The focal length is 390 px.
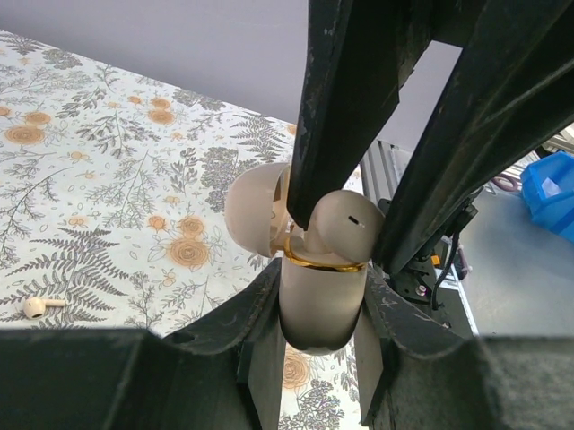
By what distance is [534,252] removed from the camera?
666 millimetres

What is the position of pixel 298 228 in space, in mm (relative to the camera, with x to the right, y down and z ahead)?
(3, 3, 97)

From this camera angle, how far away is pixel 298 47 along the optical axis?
690 mm

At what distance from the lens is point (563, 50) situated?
0.076 meters

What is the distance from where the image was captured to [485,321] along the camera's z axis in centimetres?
50.0

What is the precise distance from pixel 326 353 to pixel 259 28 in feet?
2.228

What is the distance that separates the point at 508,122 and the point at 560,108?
16mm

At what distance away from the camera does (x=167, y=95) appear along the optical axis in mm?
683

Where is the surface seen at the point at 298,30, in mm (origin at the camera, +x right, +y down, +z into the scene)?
(21, -321, 670)

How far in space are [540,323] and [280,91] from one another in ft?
1.946

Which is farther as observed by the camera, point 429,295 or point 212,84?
point 212,84

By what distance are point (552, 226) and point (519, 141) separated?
0.803 m

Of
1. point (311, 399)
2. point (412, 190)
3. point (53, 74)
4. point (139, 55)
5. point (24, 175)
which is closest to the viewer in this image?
point (412, 190)

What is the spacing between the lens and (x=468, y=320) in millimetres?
492

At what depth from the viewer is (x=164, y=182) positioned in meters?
0.522

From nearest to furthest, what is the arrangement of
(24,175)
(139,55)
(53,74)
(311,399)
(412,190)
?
1. (412,190)
2. (311,399)
3. (24,175)
4. (53,74)
5. (139,55)

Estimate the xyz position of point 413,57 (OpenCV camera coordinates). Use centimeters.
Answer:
(3.7, -4.6, 11.0)

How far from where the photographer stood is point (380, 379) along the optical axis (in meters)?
0.072

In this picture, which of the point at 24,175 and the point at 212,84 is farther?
the point at 212,84

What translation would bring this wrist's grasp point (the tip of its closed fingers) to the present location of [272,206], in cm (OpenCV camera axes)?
(-1.6, -2.2, -5.5)

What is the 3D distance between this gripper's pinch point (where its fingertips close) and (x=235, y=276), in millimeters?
308

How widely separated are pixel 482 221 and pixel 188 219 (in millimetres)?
529

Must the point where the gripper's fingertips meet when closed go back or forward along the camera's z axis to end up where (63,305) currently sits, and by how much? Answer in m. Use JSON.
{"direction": "forward", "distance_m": 0.214}

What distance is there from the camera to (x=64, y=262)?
15.71 inches

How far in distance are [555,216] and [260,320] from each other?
0.831 meters

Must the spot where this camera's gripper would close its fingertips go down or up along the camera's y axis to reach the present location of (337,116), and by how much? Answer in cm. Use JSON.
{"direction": "up", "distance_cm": 4.4}

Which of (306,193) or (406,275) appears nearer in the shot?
(306,193)
